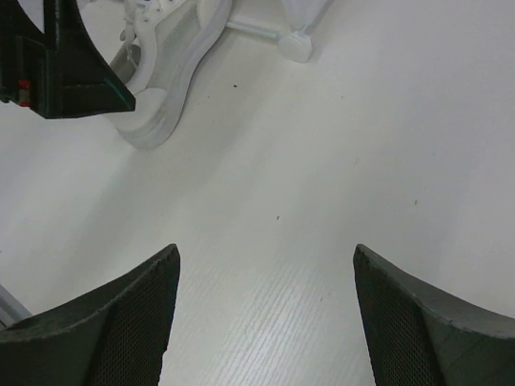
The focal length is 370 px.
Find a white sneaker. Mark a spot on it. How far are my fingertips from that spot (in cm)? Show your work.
Where the fingertips would meet: at (265, 254), depth ≈ 14.9 cm
White sneaker: at (169, 36), depth ≈ 38.2 cm
Ahead = object depth - fingertip depth = 38.2 - 14.9 = 23.3 cm
Right of the fingertips ≈ -10.2 cm
Down from the fingertips ≈ -19.2 cm
Distance = √(ahead² + right² + down²) = √(23.3² + (-10.2)² + (-19.2)²) = 31.9 cm
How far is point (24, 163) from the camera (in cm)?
48.8
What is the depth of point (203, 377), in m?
0.312
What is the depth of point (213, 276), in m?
0.343
